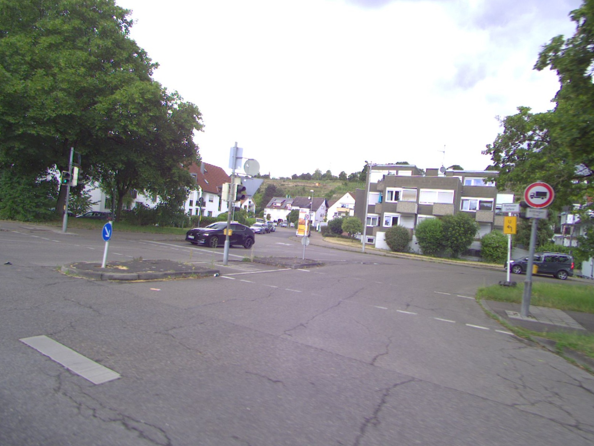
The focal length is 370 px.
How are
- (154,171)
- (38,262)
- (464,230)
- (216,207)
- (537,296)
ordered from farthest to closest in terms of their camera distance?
(216,207), (464,230), (154,171), (537,296), (38,262)

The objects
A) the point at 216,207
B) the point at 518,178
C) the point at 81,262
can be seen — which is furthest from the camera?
the point at 216,207

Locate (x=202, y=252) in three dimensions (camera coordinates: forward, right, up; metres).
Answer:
(16.94, -4.33, -1.29)

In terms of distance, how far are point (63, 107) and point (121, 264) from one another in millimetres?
11116

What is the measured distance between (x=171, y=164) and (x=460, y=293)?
17404 mm

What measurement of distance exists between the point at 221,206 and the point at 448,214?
144 feet

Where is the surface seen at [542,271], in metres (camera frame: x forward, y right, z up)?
(26.10, 17.76, -3.37)

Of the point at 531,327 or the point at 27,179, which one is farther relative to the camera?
the point at 27,179

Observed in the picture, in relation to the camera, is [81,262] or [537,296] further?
[537,296]

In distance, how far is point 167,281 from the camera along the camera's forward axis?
8.44 m

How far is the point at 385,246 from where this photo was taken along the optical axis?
40074 millimetres

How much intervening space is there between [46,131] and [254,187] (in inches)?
415

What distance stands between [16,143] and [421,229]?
3115 centimetres

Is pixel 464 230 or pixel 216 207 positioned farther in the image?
pixel 216 207

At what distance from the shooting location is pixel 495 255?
3305 cm

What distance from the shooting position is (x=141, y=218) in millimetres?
27756

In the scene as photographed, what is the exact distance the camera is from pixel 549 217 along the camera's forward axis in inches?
1240

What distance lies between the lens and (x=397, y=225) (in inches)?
1508

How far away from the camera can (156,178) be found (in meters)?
21.8

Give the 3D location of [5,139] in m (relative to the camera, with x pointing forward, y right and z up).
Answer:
(16.76, -13.08, 3.58)

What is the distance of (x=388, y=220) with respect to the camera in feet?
143

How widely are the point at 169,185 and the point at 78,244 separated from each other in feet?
37.7

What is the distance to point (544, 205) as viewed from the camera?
8.54m
